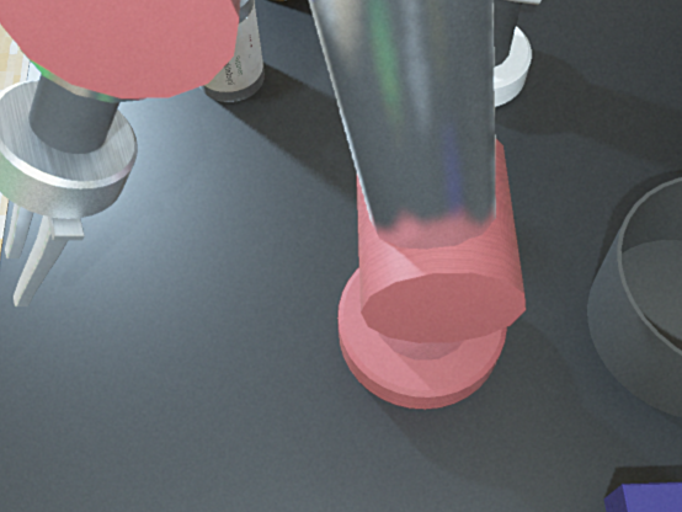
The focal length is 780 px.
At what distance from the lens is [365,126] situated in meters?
0.363

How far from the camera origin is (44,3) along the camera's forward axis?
32.2 centimetres

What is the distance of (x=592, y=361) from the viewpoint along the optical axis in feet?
2.065

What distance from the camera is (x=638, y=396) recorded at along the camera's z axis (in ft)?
2.010

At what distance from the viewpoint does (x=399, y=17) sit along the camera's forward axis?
29.3 centimetres

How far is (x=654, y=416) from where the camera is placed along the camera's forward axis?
0.606m

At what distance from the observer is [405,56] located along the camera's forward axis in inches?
12.24

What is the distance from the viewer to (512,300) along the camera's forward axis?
1.540ft

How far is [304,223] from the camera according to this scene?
0.698 meters

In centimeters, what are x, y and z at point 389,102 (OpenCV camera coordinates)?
(2.1, -6.7, 33.8)
